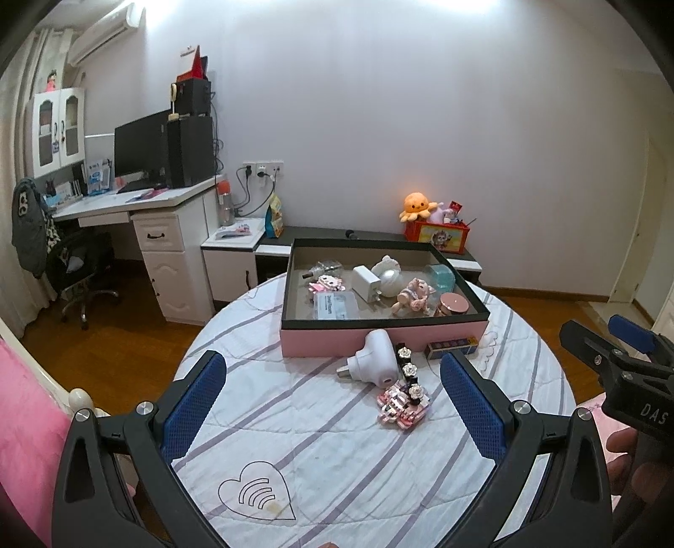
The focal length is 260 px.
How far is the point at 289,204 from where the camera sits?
1487 mm

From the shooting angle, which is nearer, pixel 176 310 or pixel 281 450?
pixel 281 450

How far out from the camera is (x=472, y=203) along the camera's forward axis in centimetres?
140.5

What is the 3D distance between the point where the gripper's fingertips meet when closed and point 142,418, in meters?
0.095

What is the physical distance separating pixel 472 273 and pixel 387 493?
1.282 meters

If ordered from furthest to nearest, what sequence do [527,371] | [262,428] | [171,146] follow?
1. [171,146]
2. [527,371]
3. [262,428]

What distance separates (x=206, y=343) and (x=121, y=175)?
1704mm

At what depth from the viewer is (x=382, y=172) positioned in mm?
1361

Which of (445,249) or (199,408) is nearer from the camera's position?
(199,408)

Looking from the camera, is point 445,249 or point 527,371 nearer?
point 527,371

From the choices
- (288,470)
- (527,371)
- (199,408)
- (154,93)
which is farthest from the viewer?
(154,93)

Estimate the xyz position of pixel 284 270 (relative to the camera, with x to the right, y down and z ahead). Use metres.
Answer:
(-0.230, -0.034, 1.287)

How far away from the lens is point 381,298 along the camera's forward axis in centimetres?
42.3

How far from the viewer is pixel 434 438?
0.218 meters

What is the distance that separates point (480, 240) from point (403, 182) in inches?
26.33

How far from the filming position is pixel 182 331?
1280 mm

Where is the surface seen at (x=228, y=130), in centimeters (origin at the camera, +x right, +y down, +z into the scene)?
(-59.7, -85.7, 126.0)

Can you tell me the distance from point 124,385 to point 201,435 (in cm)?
118.2

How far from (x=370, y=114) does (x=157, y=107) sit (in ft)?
4.513

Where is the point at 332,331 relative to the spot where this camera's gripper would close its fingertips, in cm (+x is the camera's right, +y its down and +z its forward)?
(0.3, 2.8, 16.6)

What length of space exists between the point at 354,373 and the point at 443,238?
1.232m

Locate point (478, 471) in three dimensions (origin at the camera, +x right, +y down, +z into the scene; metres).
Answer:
(0.149, 0.195, 0.174)

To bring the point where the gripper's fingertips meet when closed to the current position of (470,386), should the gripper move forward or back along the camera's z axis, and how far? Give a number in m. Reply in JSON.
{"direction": "back", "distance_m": 0.052}

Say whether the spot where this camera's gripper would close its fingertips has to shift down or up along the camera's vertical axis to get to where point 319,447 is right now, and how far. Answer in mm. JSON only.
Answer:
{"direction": "down", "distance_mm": 129}

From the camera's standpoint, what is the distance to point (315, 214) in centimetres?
151.5

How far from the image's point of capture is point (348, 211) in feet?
4.903

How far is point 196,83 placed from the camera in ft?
2.954
